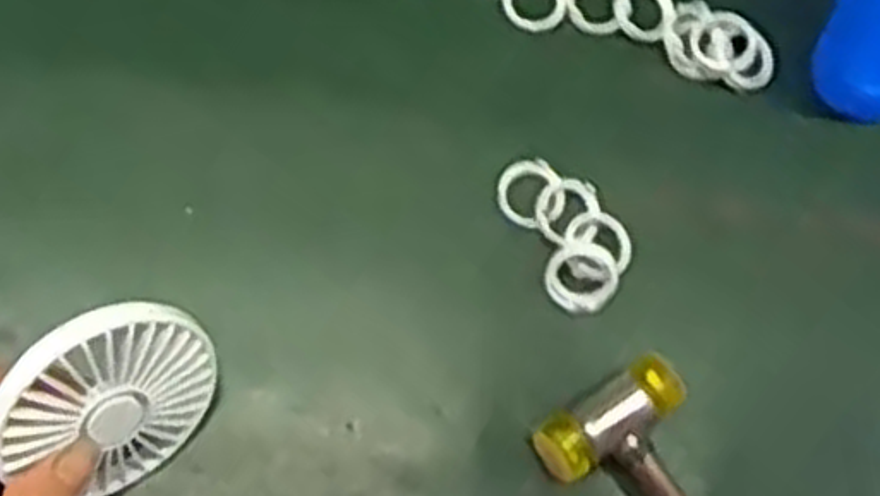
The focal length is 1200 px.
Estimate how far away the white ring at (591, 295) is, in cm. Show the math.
Endpoints: (543, 278), (620, 277)
Real span ~ 3.2 cm
Apparent span = sqrt((620 - 543)**2 + (278 - 277)**2) = 77 px
Depth = focal length * real span / apparent span = 1200 * 3.2 / 77 = 49.9 cm
